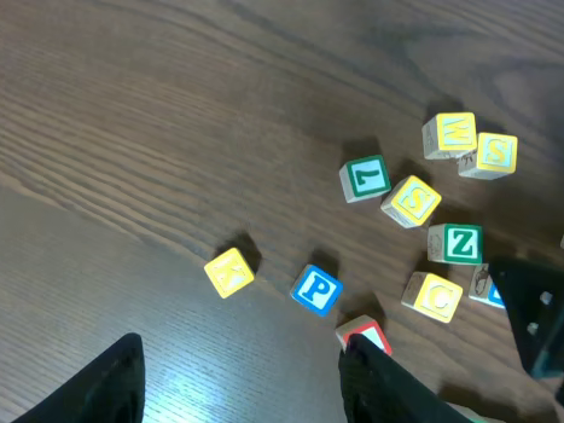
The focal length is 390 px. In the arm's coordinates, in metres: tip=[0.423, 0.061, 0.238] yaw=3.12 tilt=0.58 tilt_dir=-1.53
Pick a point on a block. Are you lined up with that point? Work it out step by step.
Block: pixel (410, 204)
Where the gripper would land: (248, 293)
Offset right in the image ≈ 0.127 m
Offset up in the image ≈ 0.072 m
Image right, in the arm's axes = (cos(yaw), sin(yaw)) = (cos(3.12), sin(3.12)) = (-1.000, 0.022)
Image up, in the arm's axes = (-sin(yaw), cos(yaw)) = (-0.022, -1.000)
Move = offset right × image right + offset up × image up = 0.127 × (-1.000, 0.022) + 0.072 × (-0.022, -1.000) = (-0.129, -0.069) m
New position = tip + move = (0.423, 0.061) + (-0.129, -0.069) = (0.294, -0.008) m
Length of the move = √((-0.129)² + (-0.069)²) = 0.146 m
Lined up (within 0.02 m)? 0.146 ≥ 0.02, so no
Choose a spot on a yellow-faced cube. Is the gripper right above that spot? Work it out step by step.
Yellow-faced cube: pixel (230, 273)
Where the gripper would land: (248, 293)
Offset right in the image ≈ -0.014 m
Offset up in the image ≈ 0.017 m
Image right, in the arm's axes = (cos(yaw), sin(yaw)) = (cos(3.12), sin(3.12)) = (-1.000, 0.022)
Image up, in the arm's axes = (-sin(yaw), cos(yaw)) = (-0.022, -1.000)
Move = offset right × image right + offset up × image up = -0.014 × (-1.000, 0.022) + 0.017 × (-0.022, -1.000) = (0.014, -0.017) m
New position = tip + move = (0.423, 0.061) + (0.014, -0.017) = (0.437, 0.044) m
Length of the move = √(0.014² + (-0.017)²) = 0.022 m
Lined up (within 0.02 m)? 0.022 ≥ 0.02, so no
